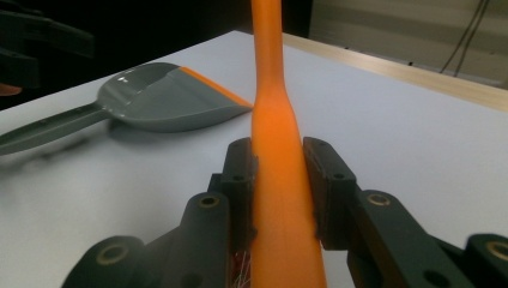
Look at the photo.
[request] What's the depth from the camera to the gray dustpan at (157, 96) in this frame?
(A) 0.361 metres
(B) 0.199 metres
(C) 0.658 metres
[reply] A
